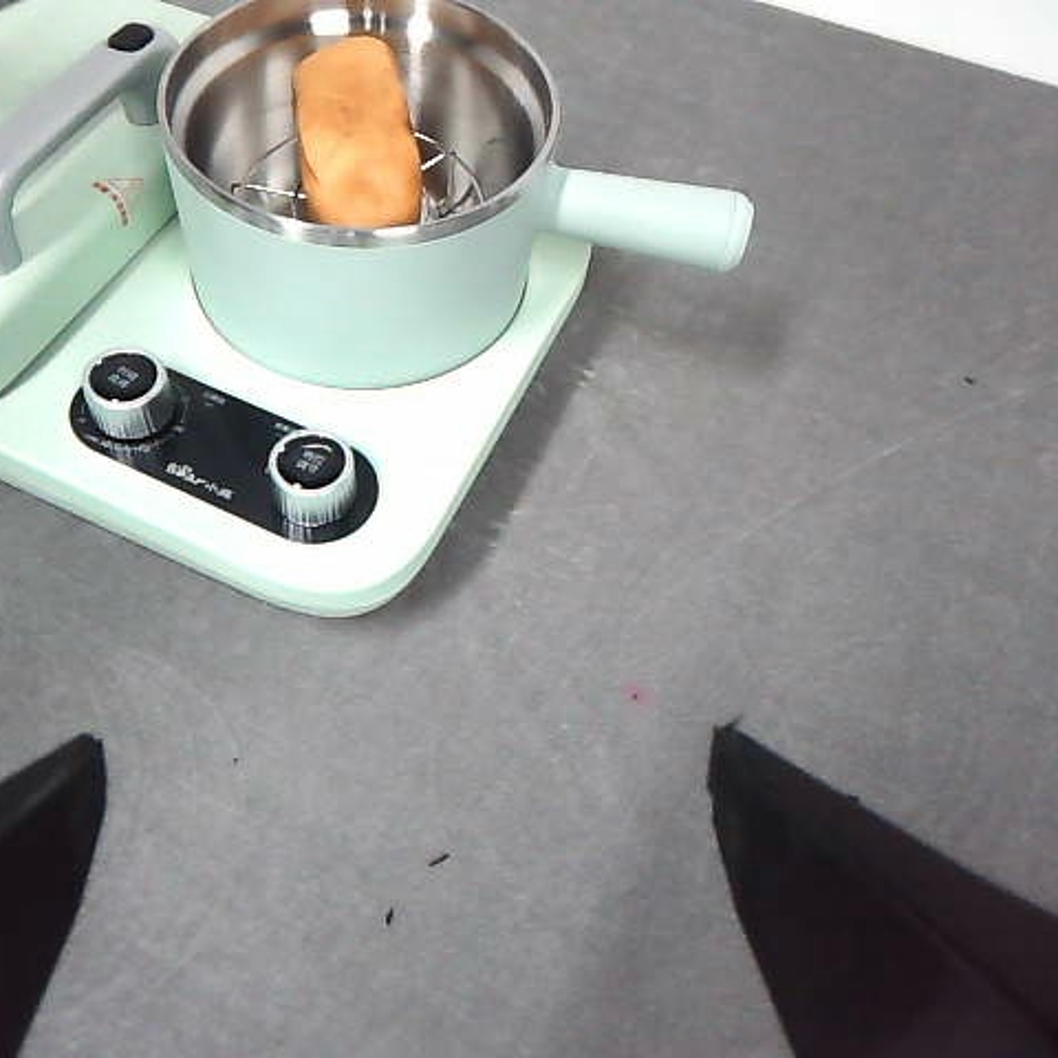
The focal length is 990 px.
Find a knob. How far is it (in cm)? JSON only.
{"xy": [309, 463], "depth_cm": 38.0}
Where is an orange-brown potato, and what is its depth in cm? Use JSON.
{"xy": [362, 181], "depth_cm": 39.0}
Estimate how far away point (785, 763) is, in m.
0.111
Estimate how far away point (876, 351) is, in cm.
52.2
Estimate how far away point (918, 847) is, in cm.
9.2
